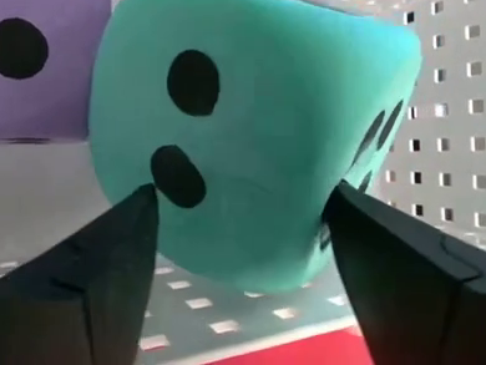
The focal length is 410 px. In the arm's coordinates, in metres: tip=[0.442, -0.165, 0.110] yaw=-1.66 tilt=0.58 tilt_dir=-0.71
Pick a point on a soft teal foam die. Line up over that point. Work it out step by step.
Soft teal foam die: pixel (251, 147)
Where the gripper would land: (253, 209)
Error right in the image ≈ -0.008 m
Error up in the image ≈ 0.015 m
Image right, in the arm's axes = (cos(yaw), sin(yaw)) = (cos(-1.66), sin(-1.66)) = (-0.089, -0.996)
Image up, in the arm's axes = (-sin(yaw), cos(yaw)) = (0.996, -0.089)
Move = error right · image right + error up · image up = -0.008 · (-0.089, -0.996) + 0.015 · (0.996, -0.089) = (0.016, 0.007) m
Target = tip + move = (0.442, -0.165) + (0.016, 0.007) = (0.458, -0.158) m
Length of the move = √(0.016² + 0.007²) = 0.017 m
Already lined up (within 0.02 m)? 0.017 < 0.02, so yes
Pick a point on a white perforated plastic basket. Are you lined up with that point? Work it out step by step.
White perforated plastic basket: pixel (464, 79)
Where the gripper would land: (253, 209)
Error right in the image ≈ 0.155 m
Error up in the image ≈ 0.064 m
Image right, in the arm's axes = (cos(yaw), sin(yaw)) = (cos(-1.66), sin(-1.66)) = (-0.089, -0.996)
Image up, in the arm's axes = (-sin(yaw), cos(yaw)) = (0.996, -0.089)
Move = error right · image right + error up · image up = 0.155 · (-0.089, -0.996) + 0.064 · (0.996, -0.089) = (0.050, -0.160) m
Target = tip + move = (0.442, -0.165) + (0.050, -0.160) = (0.492, -0.325) m
Length of the move = √(0.050² + (-0.160)²) = 0.168 m
Lined up (within 0.02 m)? 0.168 ≥ 0.02, so no
